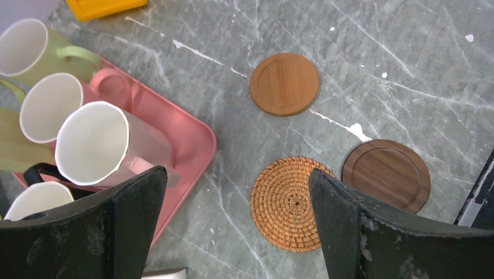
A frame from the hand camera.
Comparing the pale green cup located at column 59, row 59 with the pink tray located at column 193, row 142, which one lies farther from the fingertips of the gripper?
the pale green cup
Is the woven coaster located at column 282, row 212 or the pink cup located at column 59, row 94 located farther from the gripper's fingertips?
the pink cup
